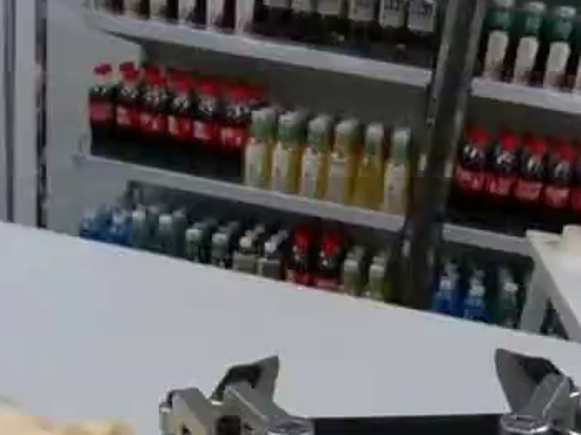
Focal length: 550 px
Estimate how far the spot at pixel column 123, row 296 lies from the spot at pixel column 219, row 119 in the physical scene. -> around 93.8 cm
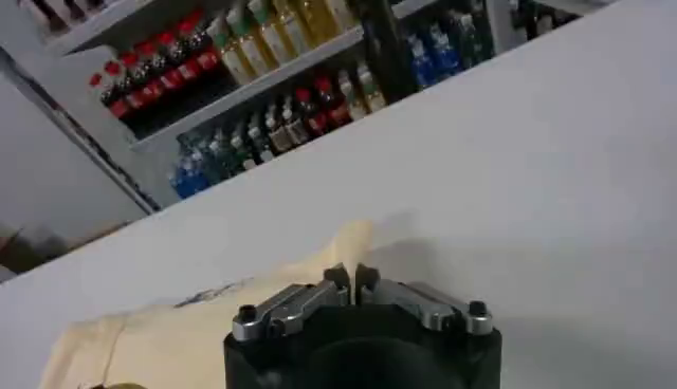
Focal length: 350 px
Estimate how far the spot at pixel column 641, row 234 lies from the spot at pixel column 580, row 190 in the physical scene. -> around 4.3 cm
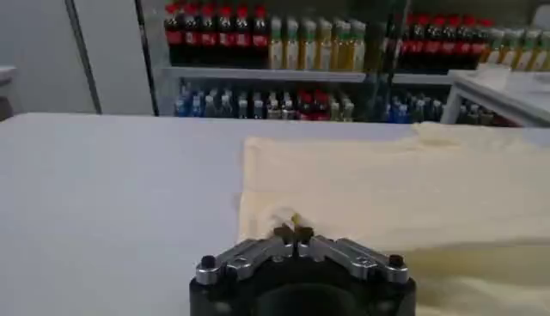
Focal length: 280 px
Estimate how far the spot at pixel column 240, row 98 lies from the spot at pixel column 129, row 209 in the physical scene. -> around 110.8 cm
